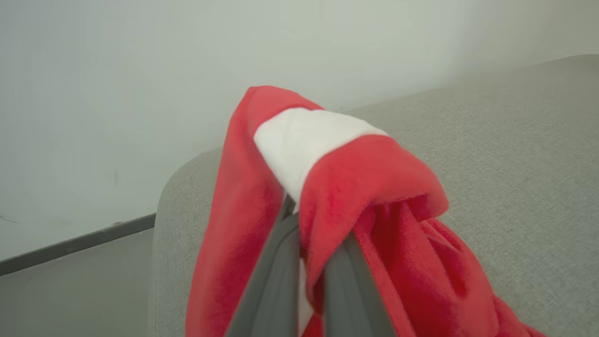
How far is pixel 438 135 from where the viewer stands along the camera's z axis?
0.330 m

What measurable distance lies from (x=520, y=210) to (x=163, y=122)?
0.645m

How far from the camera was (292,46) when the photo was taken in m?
0.589

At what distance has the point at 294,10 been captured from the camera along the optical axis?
0.541 meters

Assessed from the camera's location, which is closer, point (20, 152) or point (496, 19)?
point (20, 152)

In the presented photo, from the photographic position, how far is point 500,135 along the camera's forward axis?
12.51 inches

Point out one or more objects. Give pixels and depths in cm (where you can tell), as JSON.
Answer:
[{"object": "seat", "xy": [536, 167], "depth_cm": 27.0}, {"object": "clothing", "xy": [381, 167]}]

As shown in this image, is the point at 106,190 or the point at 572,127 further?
the point at 106,190

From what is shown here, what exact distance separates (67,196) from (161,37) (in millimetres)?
455

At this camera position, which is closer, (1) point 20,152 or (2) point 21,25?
(2) point 21,25

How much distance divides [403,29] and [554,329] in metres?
0.703

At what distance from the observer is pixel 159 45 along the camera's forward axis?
48.8 centimetres

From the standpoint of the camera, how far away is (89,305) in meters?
0.568

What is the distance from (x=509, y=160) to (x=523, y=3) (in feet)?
2.714

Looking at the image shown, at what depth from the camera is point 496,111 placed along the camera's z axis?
1.176 ft

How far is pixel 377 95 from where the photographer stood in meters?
0.783

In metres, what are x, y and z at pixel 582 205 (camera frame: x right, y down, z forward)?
(0.267, 0.035, 0.230)

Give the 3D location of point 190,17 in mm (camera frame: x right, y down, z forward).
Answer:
(-208, -286, 480)
